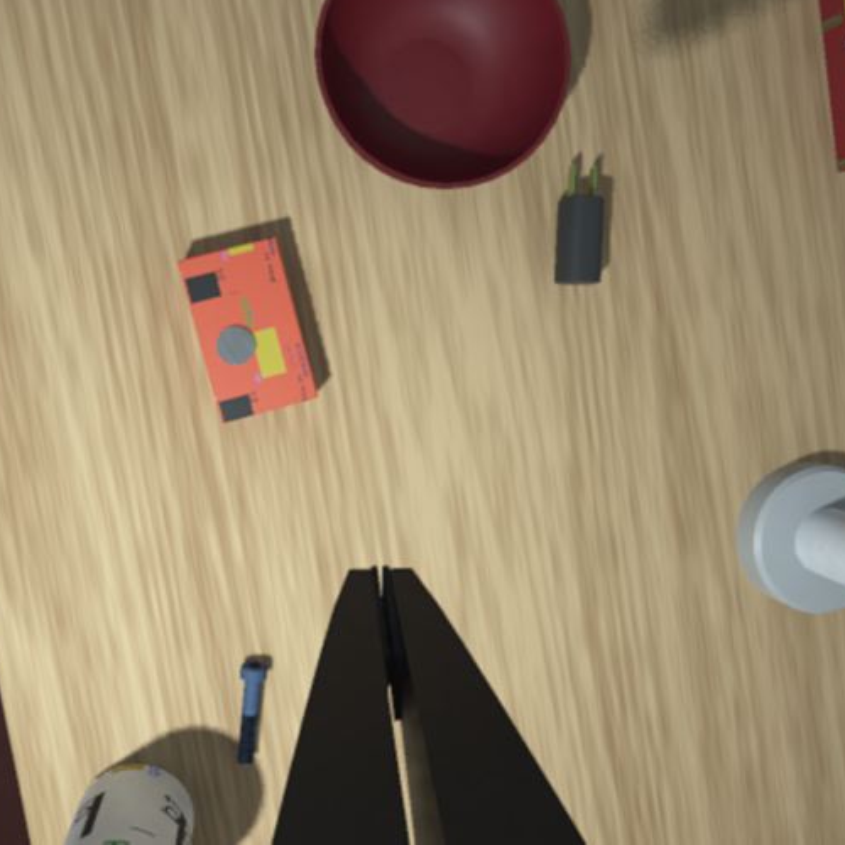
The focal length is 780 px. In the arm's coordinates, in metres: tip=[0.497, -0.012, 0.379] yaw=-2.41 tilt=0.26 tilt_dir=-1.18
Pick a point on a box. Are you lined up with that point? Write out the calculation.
Box: at (259, 310)
Where the gripper would land: (301, 437)
Gap right in the picture: about -0.022 m
Gap up in the picture: about 0.072 m
Picture right, in the arm's axes = (cos(yaw), sin(yaw)) = (cos(-2.41), sin(-2.41)) = (-0.744, -0.668)
Picture up, in the arm's axes = (-sin(yaw), cos(yaw)) = (0.668, -0.744)
Move = gap right * picture right + gap up * picture up = -0.022 * (-0.744, -0.668) + 0.072 * (0.668, -0.744) = (0.064, -0.039) m
New position = tip + move = (0.497, -0.012) + (0.064, -0.039) = (0.561, -0.051) m
Distance to move = sqrt(0.064^2 + (-0.039)^2) = 0.075 m
Lined up (within 0.02 m)? 0.075 >= 0.02, so no
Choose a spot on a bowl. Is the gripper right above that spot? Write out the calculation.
Bowl: at (441, 58)
Where the gripper would land: (301, 437)
Gap right in the picture: about 0.083 m
Gap up in the picture: about 0.216 m
Picture right, in the arm's axes = (cos(yaw), sin(yaw)) = (cos(-2.41), sin(-2.41)) = (-0.744, -0.668)
Picture up, in the arm's axes = (-sin(yaw), cos(yaw)) = (0.668, -0.744)
Move = gap right * picture right + gap up * picture up = 0.083 * (-0.744, -0.668) + 0.216 * (0.668, -0.744) = (0.083, -0.216) m
New position = tip + move = (0.497, -0.012) + (0.083, -0.216) = (0.580, -0.228) m
Distance to move = sqrt(0.083^2 + (-0.216)^2) = 0.231 m
Lined up (within 0.02 m)? 0.231 >= 0.02, so no
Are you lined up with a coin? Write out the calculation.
Coin: at (235, 345)
Where the gripper would land: (301, 437)
Gap right in the picture: about -0.035 m
Gap up in the picture: about 0.053 m
Picture right, in the arm's axes = (cos(yaw), sin(yaw)) = (cos(-2.41), sin(-2.41)) = (-0.744, -0.668)
Picture up, in the arm's axes = (-sin(yaw), cos(yaw)) = (0.668, -0.744)
Move = gap right * picture right + gap up * picture up = -0.035 * (-0.744, -0.668) + 0.053 * (0.668, -0.744) = (0.061, -0.016) m
New position = tip + move = (0.497, -0.012) + (0.061, -0.016) = (0.558, -0.028) m
Distance to move = sqrt(0.061^2 + (-0.016)^2) = 0.063 m
Lined up (within 0.02 m)? 0.063 >= 0.02, so no
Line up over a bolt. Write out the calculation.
Bolt: at (250, 708)
Where the gripper would land: (301, 437)
Gap right in the picture: about -0.031 m
Gap up in the picture: about -0.152 m
Picture right, in the arm's axes = (cos(yaw), sin(yaw)) = (cos(-2.41), sin(-2.41)) = (-0.744, -0.668)
Picture up, in the arm's axes = (-sin(yaw), cos(yaw)) = (0.668, -0.744)
Move = gap right * picture right + gap up * picture up = -0.031 * (-0.744, -0.668) + (-0.152) * (0.668, -0.744) = (-0.078, 0.134) m
New position = tip + move = (0.497, -0.012) + (-0.078, 0.134) = (0.419, 0.122) m
Distance to move = sqrt((-0.078)^2 + 0.134^2) = 0.155 m
Lined up before the move (within 0.02 m)? 0.155 >= 0.02, so no
